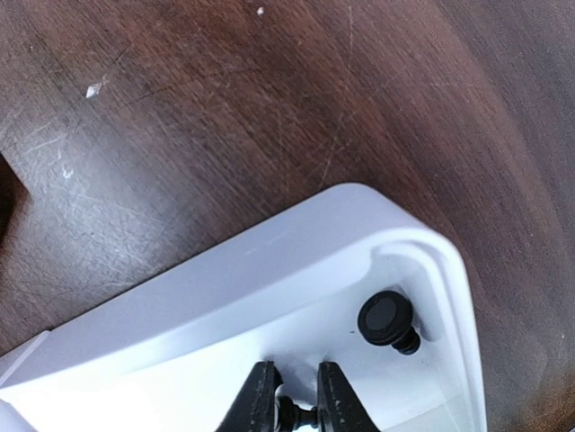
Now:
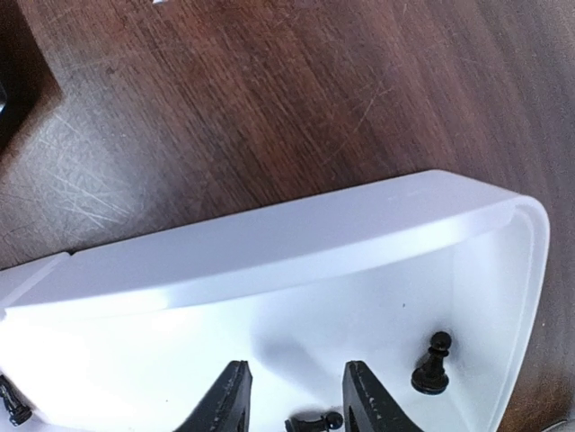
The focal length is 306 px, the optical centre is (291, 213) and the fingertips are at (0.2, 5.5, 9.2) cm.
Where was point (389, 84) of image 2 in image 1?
[346, 137]
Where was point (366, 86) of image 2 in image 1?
[319, 147]
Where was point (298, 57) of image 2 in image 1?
[238, 129]
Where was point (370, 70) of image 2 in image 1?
[321, 127]
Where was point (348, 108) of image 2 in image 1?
[302, 176]
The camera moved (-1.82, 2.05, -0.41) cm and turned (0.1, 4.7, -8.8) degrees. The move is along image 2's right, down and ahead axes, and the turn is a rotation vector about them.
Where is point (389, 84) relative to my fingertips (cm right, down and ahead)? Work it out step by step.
Same point in image 1: (346, 137)
Lens distortion: too large to triangulate
Estimated depth: about 8.1 cm
Right of the camera: about 2.9 cm
Down from the camera: about -3.8 cm
From the fingertips = (right, down, depth) - fingertips = (2.9, -3.8, 8.1) - (0.2, 5.5, 9.2) = (2.7, -9.3, -1.1) cm
If I closed now, would that point be between the fingertips? no
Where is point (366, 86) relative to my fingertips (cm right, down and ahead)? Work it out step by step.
Same point in image 1: (319, 147)
Lens distortion: too large to triangulate
Estimated depth: about 8.1 cm
Right of the camera: about 2.1 cm
Down from the camera: about -3.6 cm
From the fingertips = (right, down, depth) - fingertips = (2.1, -3.6, 8.1) - (0.2, 5.5, 9.2) = (1.9, -9.1, -1.1) cm
If I closed now, would that point be between the fingertips? no
